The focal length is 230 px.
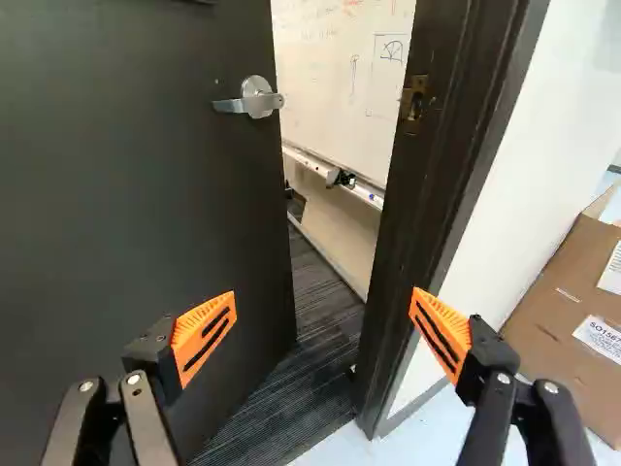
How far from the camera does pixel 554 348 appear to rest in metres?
0.828

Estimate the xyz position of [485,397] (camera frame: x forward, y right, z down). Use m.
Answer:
(0.094, 0.070, 0.064)

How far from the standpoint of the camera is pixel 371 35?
709mm

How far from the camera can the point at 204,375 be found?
66.5 cm

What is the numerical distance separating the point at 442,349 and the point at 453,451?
94.2cm

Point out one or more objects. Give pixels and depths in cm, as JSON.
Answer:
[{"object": "lever handle", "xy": [257, 96], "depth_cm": 47.0}, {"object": "door", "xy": [146, 214], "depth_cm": 42.3}, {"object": "whiteboard", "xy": [340, 77], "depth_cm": 88.3}]

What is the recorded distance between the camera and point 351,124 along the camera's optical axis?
90.0 centimetres

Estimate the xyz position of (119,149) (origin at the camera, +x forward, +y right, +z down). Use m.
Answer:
(0.362, -0.316, -0.148)

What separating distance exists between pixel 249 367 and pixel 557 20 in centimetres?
105.8

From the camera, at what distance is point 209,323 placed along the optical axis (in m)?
0.148

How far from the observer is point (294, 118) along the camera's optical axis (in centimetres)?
131.7

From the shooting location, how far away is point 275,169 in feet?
2.088

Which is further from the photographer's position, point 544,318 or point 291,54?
point 291,54

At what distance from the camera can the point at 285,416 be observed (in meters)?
0.845

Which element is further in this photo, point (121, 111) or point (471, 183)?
point (121, 111)

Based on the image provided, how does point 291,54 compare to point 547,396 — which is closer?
point 547,396

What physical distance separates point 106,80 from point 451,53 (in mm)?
461

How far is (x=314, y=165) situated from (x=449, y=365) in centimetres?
115.2
